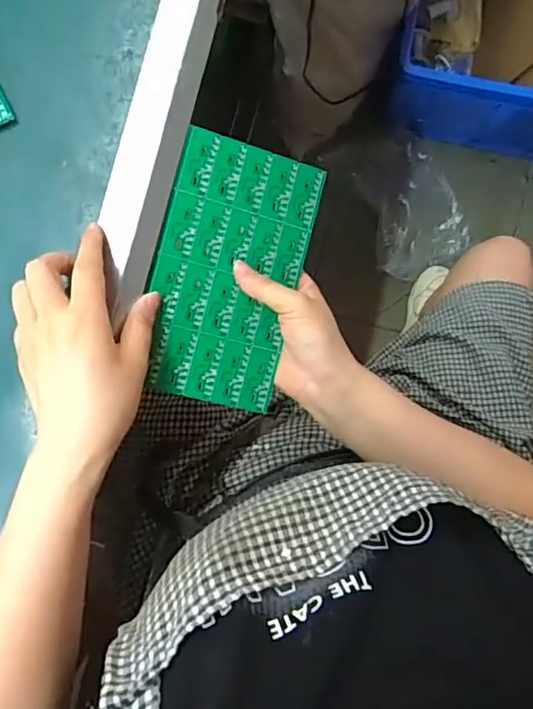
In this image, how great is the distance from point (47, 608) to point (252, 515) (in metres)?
0.136

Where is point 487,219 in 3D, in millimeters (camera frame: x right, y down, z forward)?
(473, -289, 1109)

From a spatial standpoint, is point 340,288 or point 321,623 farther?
point 340,288

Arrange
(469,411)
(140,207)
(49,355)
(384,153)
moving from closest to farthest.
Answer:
1. (49,355)
2. (140,207)
3. (469,411)
4. (384,153)

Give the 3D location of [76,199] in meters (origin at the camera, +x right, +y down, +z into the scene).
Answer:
(-0.136, -0.112, 0.408)

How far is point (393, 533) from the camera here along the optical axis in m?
0.286

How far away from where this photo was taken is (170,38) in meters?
0.396

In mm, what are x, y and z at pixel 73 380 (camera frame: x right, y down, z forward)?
(-115, 16, 343)

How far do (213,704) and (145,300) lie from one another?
252mm

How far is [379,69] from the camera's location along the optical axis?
3.146 feet

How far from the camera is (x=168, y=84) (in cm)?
39.4

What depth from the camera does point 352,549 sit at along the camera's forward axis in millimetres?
271

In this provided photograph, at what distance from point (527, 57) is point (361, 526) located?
953 millimetres

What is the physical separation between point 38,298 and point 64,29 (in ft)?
0.683

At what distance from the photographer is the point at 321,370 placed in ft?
1.262

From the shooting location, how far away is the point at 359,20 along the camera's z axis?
32.85 inches

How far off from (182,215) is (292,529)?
0.235 metres

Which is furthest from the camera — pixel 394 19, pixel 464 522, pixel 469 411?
pixel 394 19

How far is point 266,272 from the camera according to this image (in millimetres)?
411

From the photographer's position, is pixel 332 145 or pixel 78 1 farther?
pixel 332 145

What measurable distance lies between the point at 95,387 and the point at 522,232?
40.21 inches

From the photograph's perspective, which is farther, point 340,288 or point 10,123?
point 340,288

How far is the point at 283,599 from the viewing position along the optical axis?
0.266 m
